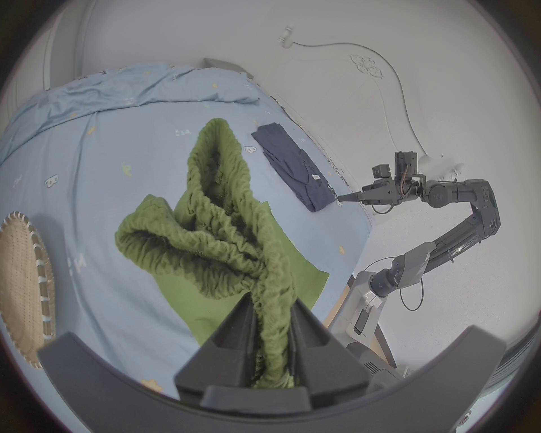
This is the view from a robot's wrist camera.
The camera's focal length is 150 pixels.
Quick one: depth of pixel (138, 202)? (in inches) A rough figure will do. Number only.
9
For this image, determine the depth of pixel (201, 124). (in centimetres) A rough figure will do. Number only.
43
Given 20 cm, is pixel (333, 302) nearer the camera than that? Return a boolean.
False
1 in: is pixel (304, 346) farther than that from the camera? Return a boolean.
True
